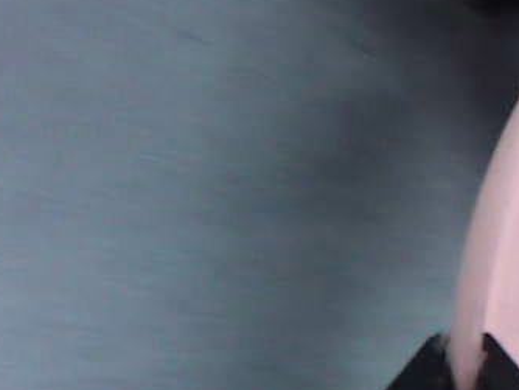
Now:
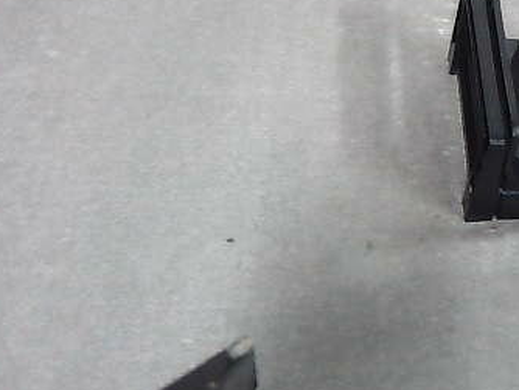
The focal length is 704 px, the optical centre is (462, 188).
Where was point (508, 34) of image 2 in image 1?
out of view
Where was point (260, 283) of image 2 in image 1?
[223, 93]
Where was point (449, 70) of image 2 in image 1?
out of view
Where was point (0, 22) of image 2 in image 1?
out of view
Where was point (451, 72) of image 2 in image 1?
out of view
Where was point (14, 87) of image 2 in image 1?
out of view
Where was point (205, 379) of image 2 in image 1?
on the gripper
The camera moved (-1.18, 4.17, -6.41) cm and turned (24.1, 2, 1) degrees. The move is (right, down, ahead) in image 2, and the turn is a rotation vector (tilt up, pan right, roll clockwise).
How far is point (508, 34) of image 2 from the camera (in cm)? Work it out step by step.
Same point in image 1: out of view, so can't triangulate
Depth: about 47.3 cm
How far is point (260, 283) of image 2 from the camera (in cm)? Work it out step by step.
Same point in image 1: (223, 93)
Lens distortion: small
Without the rotation = (223, 93) rotated by (-24.1, -2, -1) degrees = (187, 401)
Parallax in y = 401 - 283 = 118 px
Pixels from centre = 401 - 188 = 213 px
Depth = (focal length * move down - pixels from centre * move ahead) / parallax = (704 * 4.17 - 213 * (-6.41)) / 118 = (2935.68 - (-1365.33)) / 118 = 4301.01 / 118 = 36.4 cm
